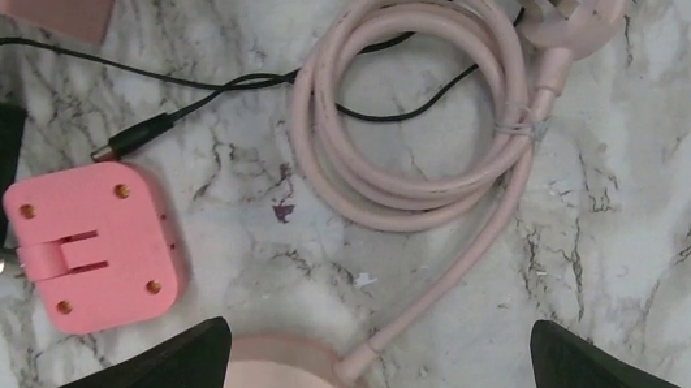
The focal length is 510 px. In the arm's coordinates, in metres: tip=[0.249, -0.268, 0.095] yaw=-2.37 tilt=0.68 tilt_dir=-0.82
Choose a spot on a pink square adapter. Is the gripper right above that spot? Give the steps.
Pink square adapter: pixel (99, 254)
Going straight down, the gripper lands at: (384, 276)
Error right in the image: about -0.113 m
Error up in the image: about 0.014 m
Image right, in the arm's axes = (cos(yaw), sin(yaw)) = (cos(-2.37), sin(-2.37)) = (-0.717, -0.697)
Image up, in the arm's axes = (-sin(yaw), cos(yaw)) = (0.697, -0.717)
Move = error right * image right + error up * image up = -0.113 * (-0.717, -0.697) + 0.014 * (0.697, -0.717) = (0.091, 0.069) m
Goal = tip + move = (0.249, -0.268) + (0.091, 0.069) = (0.340, -0.199) m
Distance to move = sqrt(0.091^2 + 0.069^2) = 0.114 m
Lined up (within 0.02 m)? 0.114 >= 0.02, so no
